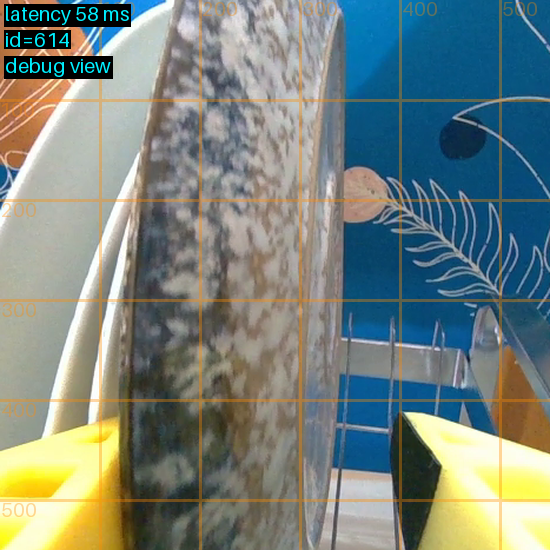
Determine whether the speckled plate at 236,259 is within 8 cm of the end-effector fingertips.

Yes.

